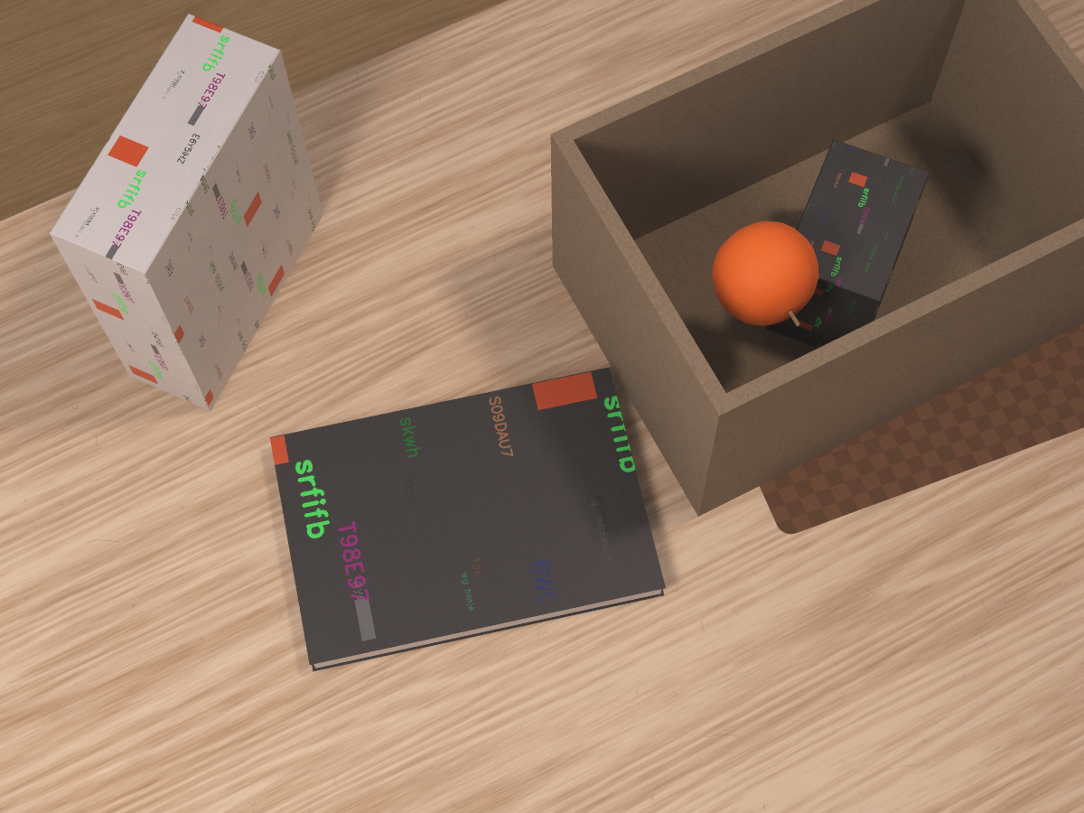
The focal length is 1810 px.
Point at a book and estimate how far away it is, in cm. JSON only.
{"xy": [463, 518], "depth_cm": 112.9}
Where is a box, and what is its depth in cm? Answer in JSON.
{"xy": [193, 211], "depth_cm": 102.1}
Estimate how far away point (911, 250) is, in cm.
121.2
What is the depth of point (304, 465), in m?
1.144
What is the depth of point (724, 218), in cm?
122.3
